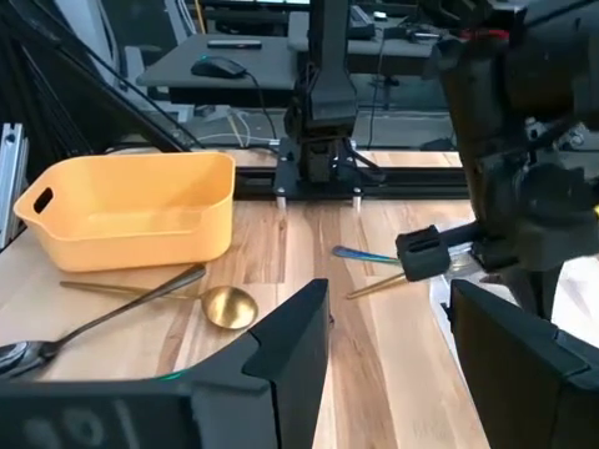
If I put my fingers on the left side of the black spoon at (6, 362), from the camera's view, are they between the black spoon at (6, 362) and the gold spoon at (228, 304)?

No

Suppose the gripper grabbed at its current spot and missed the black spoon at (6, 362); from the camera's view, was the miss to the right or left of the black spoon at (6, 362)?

Right

